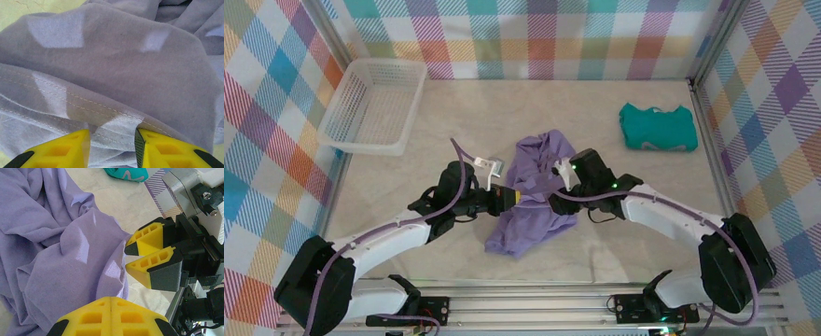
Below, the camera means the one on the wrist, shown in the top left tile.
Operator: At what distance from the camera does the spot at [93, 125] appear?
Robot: Roughly 9.5 cm.
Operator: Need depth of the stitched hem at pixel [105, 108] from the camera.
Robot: 8.6 cm or so.
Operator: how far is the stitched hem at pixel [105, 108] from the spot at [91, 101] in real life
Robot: Close to 1.0 cm.
